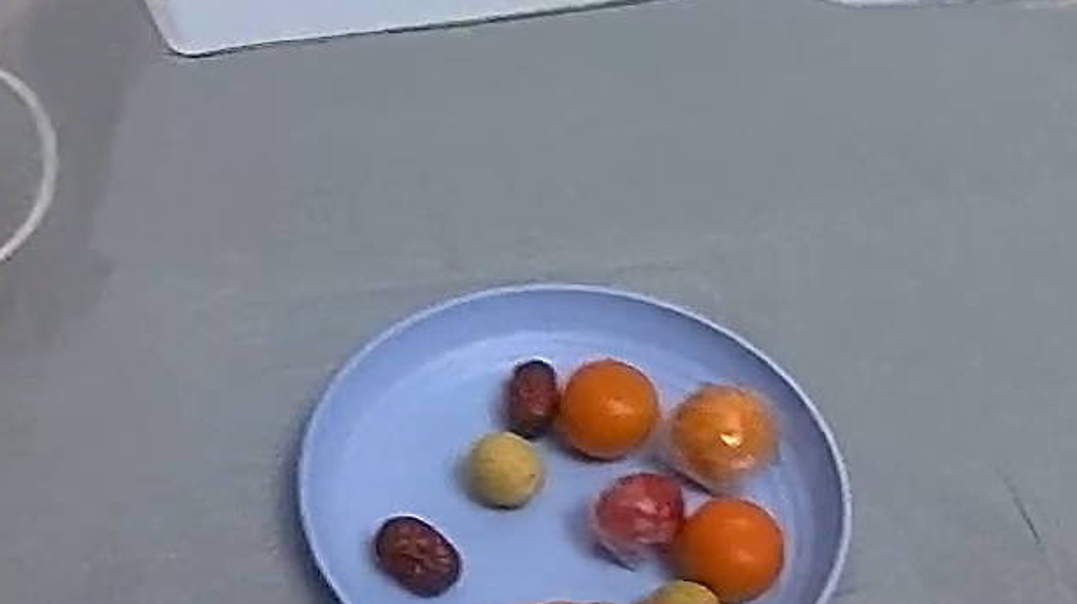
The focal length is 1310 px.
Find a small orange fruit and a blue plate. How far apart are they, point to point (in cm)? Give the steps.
Small orange fruit: at (719, 436), depth ≈ 47.1 cm
Blue plate: at (387, 436), depth ≈ 48.3 cm
Gap across the image ≈ 12.2 cm
Depth gap = 48.3 − 47.1 = 1.2 cm
Distance = √(gap across the image² + depth gap²) = √(12.2² + 1.2²) = 12.3 cm
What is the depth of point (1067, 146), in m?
0.66
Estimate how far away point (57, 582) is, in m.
0.36
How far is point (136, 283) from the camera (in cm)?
50.8
